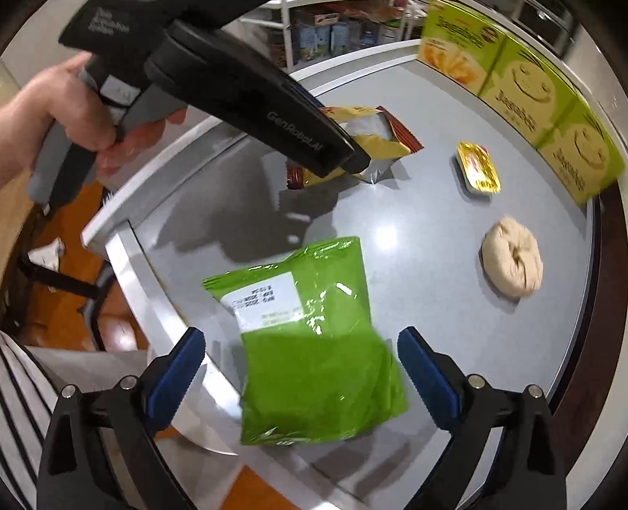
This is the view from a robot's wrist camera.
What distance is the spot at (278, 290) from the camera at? approx. 12.3 centimetres
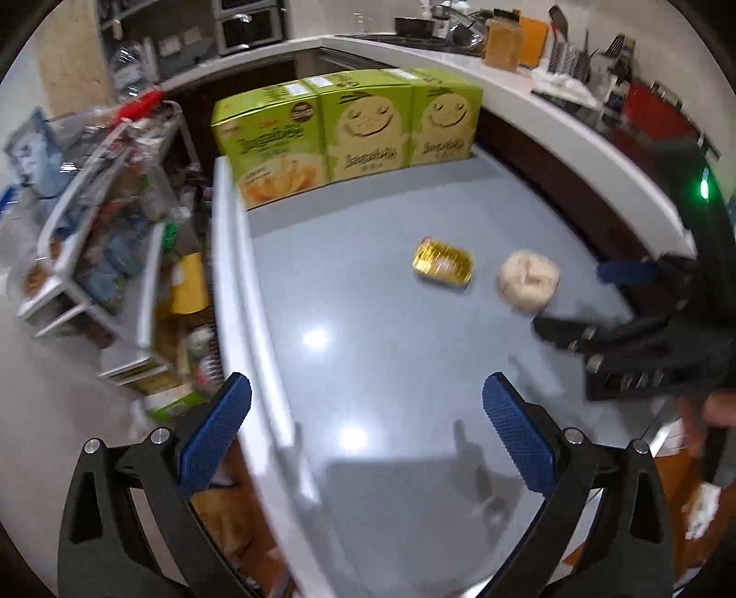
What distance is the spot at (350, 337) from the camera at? approx. 21.3 centimetres
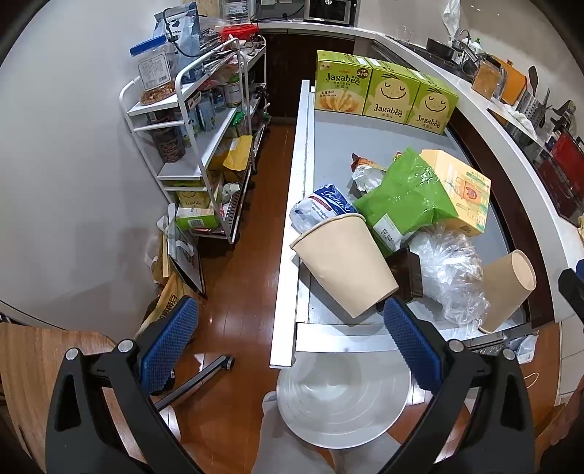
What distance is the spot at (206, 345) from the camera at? approx. 82.5 centimetres
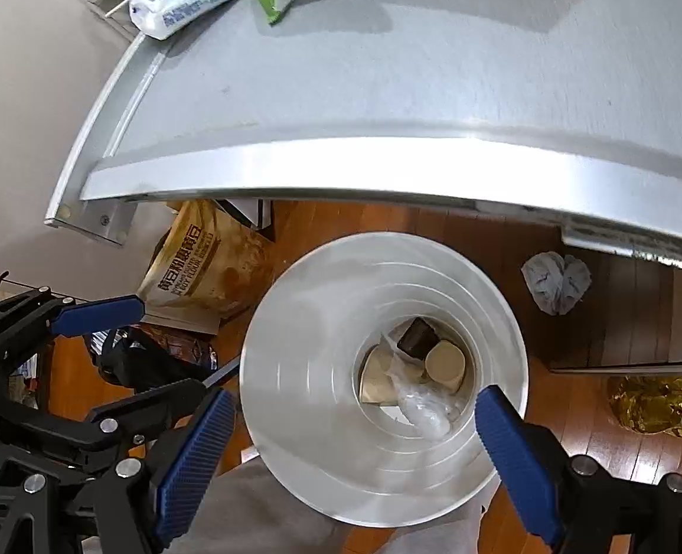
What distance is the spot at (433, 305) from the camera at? approx. 44.6 centimetres
